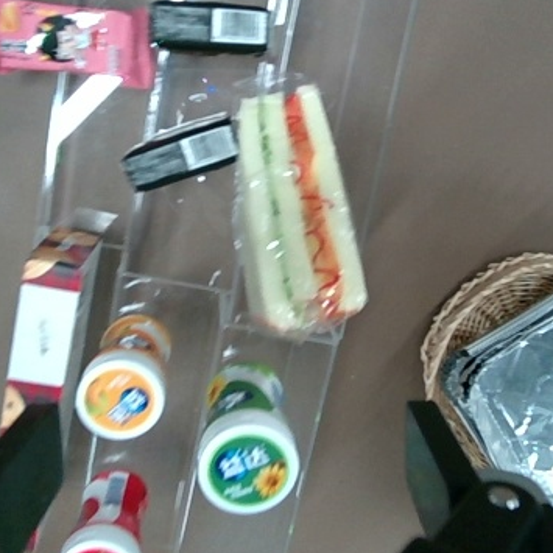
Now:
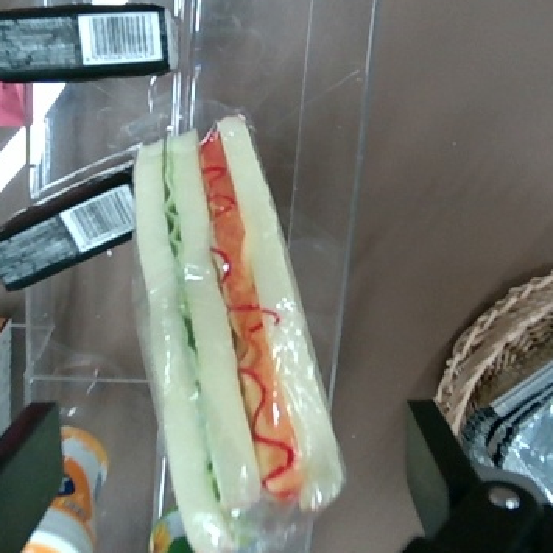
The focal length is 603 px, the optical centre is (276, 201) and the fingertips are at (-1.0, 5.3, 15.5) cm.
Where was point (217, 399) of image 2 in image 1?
[293, 243]
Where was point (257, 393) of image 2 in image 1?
[317, 244]
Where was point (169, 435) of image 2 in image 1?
[260, 264]
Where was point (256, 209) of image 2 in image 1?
[321, 142]
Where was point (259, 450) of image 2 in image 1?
[316, 275]
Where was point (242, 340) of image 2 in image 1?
[308, 215]
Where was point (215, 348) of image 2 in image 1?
[292, 217]
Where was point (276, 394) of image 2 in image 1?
[329, 245]
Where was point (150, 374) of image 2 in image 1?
[246, 233]
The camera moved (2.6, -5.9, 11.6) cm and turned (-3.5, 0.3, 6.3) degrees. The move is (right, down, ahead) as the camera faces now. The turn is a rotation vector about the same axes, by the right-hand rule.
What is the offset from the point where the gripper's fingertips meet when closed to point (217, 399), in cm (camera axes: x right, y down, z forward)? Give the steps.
Match in image 1: (293, 243)
Lens distortion: small
Without the rotation = (293, 243) rotated by (3.5, -0.3, -6.3) degrees = (292, 204)
Parallax in y = 204 - 399 = -195 px
Pixels from centre = 204 - 201 = 3 px
Depth = (focal length × move down - pixels from centre × move ahead) / parallax = (603 × (-5.9) - 3 × 11.6) / (-195) = (-3557.7 - 34.8) / (-195) = -3592.5 / (-195) = 18.4 cm
Right of the camera = (x - centre x) × depth / focal length = (217 - 276) × 18.4 / 603 = -1.8 cm
Down from the camera = (y - centre y) × depth / focal length = (399 - 201) × 18.4 / 603 = 6.0 cm
From the fingertips = (right, down, depth) - fingertips = (-1.8, 6.0, 18.4) - (-1.0, 5.3, 15.5) = (-0.8, 0.7, 2.9) cm
Between the fingers? no
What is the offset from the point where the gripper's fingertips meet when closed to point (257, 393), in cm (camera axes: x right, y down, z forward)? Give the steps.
Match in image 1: (317, 244)
Lens distortion: small
Without the rotation = (317, 244) rotated by (3.5, -0.3, -6.3) degrees = (316, 203)
Parallax in y = 203 - 393 = -190 px
Pixels from centre = 203 - 201 = 2 px
Depth = (focal length × move down - pixels from centre × move ahead) / parallax = (603 × (-5.9) - 2 × 11.6) / (-190) = (-3557.7 - 23.2) / (-190) = -3580.9 / (-190) = 18.8 cm
Right of the camera = (x - centre x) × depth / focal length = (257 - 276) × 18.8 / 603 = -0.6 cm
Down from the camera = (y - centre y) × depth / focal length = (393 - 201) × 18.8 / 603 = 6.0 cm
From the fingertips = (right, down, depth) - fingertips = (-0.6, 6.0, 18.8) - (-1.0, 5.3, 15.5) = (0.4, 0.7, 3.3) cm
Between the fingers? no
